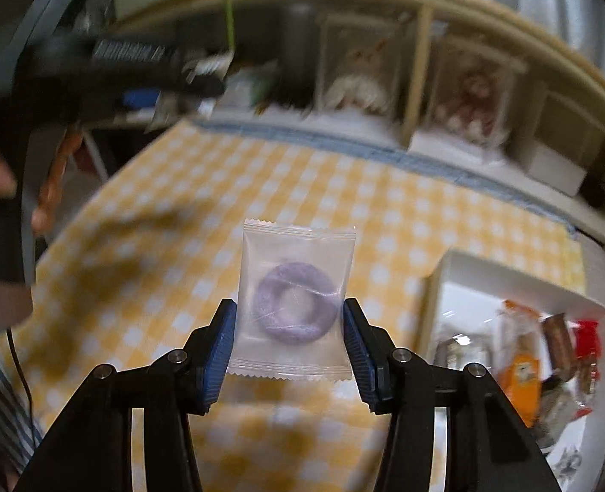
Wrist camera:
**Question:** Find the distance between pixel column 281, row 271 and the camera. Answer in a sentence.
**Answer:** From the lens, pixel column 281, row 271 is about 12.0 cm away.

**Question:** At what distance from the camera does pixel column 181, row 319 appear? Answer in a sentence.
**Answer:** The camera is separated from pixel column 181, row 319 by 21.4 cm.

**Question:** Identify whichever of pixel column 429, row 86 and pixel column 268, row 20 lies farther from the camera. Answer in a sentence.
**Answer:** From the camera's viewpoint, the farther of pixel column 429, row 86 and pixel column 268, row 20 is pixel column 268, row 20.

